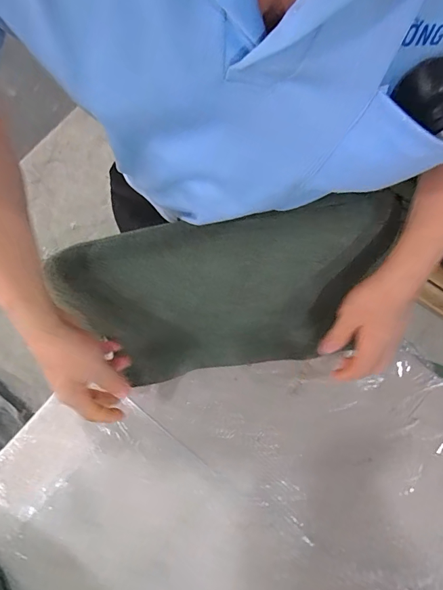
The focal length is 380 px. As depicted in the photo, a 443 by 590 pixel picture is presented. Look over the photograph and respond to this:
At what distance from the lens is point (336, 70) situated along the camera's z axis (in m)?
0.21

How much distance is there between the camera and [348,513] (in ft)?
1.70

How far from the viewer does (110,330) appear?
508mm

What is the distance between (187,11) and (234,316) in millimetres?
360

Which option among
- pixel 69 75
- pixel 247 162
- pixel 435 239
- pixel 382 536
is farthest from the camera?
pixel 382 536

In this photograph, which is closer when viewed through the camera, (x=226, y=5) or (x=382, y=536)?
(x=226, y=5)

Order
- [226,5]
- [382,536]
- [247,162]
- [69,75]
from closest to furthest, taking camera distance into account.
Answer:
[226,5]
[69,75]
[247,162]
[382,536]

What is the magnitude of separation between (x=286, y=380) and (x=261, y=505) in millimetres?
173

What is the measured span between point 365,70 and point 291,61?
4.1 centimetres

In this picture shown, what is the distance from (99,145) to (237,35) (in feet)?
4.98

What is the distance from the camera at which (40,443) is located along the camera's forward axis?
22.17 inches

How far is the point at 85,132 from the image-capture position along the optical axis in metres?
1.56

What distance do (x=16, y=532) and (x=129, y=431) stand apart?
199 millimetres

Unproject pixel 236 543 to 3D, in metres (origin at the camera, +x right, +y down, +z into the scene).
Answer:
(0.020, 0.337, 0.517)

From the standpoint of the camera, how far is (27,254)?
0.38m

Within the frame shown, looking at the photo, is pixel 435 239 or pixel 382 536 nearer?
pixel 435 239

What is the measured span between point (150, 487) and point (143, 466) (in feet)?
0.10

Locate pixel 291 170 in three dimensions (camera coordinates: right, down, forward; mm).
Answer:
(52, -92, 281)

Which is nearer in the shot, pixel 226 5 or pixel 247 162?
pixel 226 5

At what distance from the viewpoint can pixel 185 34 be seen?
0.672 ft

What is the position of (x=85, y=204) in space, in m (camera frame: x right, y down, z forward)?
(-0.543, -0.360, 1.518)

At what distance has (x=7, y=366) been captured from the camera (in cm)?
134.4

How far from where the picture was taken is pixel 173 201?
42.0 cm
